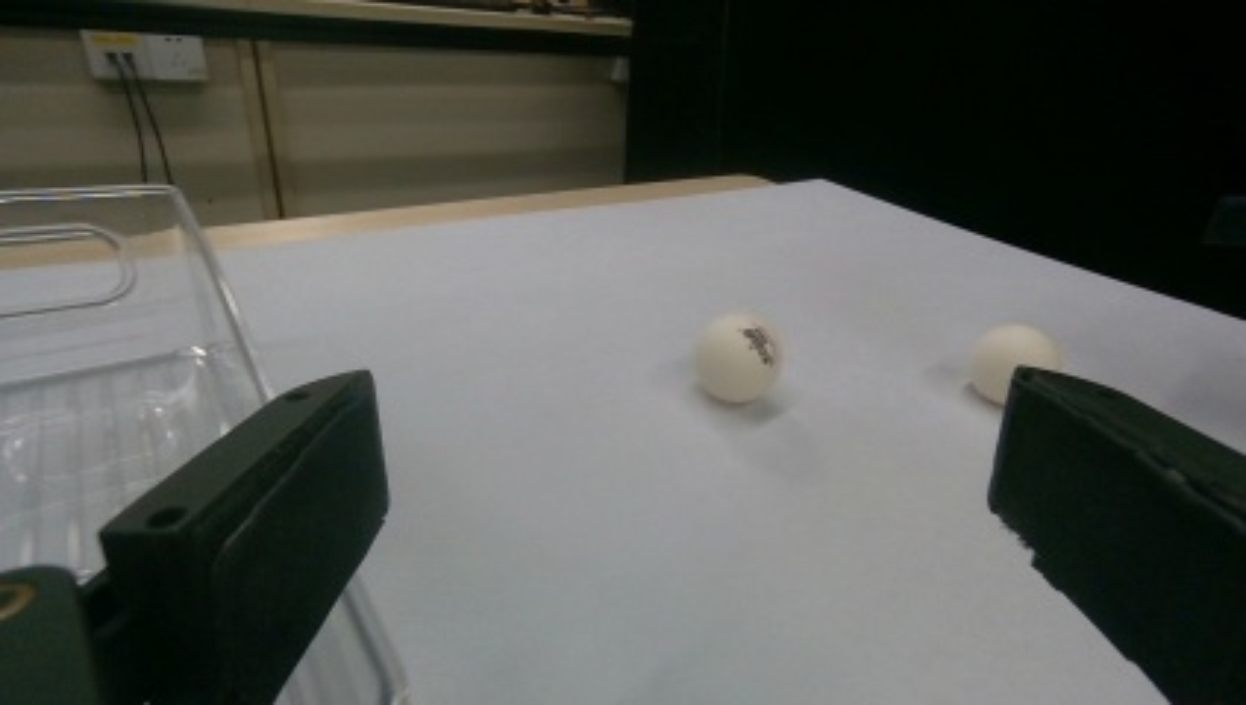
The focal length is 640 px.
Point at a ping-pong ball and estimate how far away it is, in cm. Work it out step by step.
Location: (739, 345)
Edges: (739, 315), (739, 400)
Span in pixels = 400 − 315 = 85 px
True span ≈ 3.7 cm
Depth = focal length × true span ÷ span in pixels = 640 × 3.7 ÷ 85 = 27.9 cm
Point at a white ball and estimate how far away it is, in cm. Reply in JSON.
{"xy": [1015, 345], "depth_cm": 29.9}
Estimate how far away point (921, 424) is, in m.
0.294
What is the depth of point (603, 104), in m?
1.742
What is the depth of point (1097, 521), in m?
0.066
